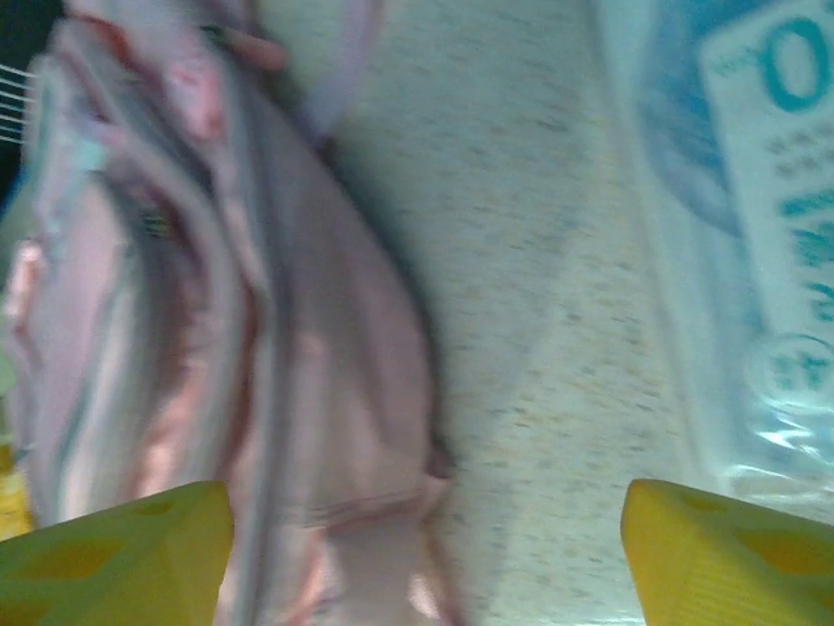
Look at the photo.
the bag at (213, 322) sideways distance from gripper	8 cm to the left.
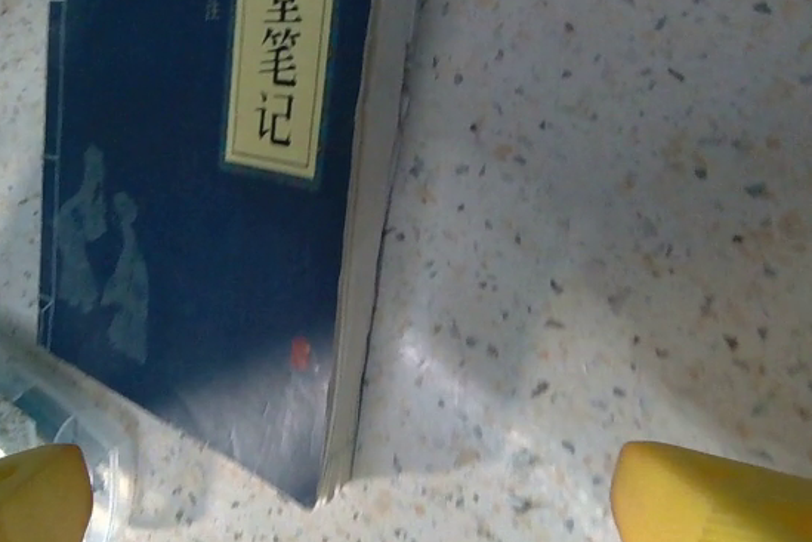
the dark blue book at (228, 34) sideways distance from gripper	3 cm to the left.
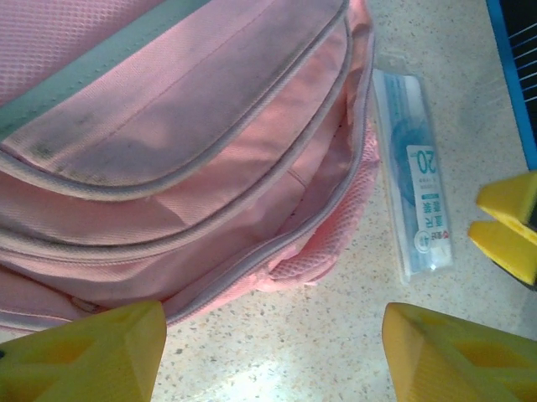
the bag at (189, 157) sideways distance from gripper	3 cm to the left.
